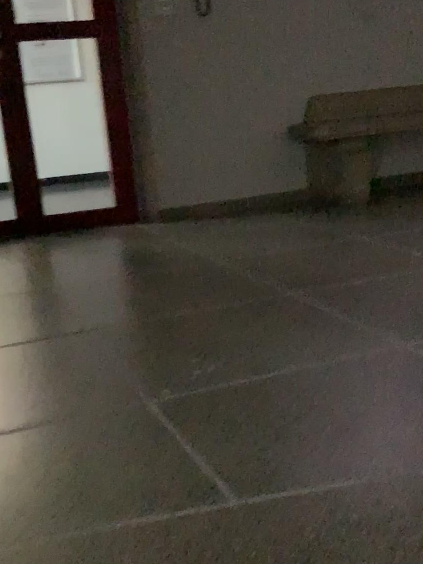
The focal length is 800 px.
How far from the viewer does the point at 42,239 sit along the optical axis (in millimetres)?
4172

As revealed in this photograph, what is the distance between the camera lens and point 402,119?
4521mm

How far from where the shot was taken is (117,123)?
4447 millimetres

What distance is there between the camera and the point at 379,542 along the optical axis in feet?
4.09

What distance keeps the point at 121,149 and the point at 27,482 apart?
3168 millimetres

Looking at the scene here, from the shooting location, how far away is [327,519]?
1319 mm

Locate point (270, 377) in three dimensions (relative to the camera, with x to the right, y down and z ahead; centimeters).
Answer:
(15, 24, 198)

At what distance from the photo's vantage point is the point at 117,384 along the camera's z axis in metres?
2.02

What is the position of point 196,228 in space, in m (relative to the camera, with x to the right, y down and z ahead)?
(-0.08, -0.29, 4.26)

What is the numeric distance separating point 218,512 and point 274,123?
368 cm

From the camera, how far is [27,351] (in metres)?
2.35

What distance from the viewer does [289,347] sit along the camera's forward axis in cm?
219

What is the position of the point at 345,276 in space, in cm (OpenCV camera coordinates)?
(49, -2, 292)

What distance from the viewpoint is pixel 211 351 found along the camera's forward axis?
7.25 feet

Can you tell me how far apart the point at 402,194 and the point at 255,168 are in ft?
2.88
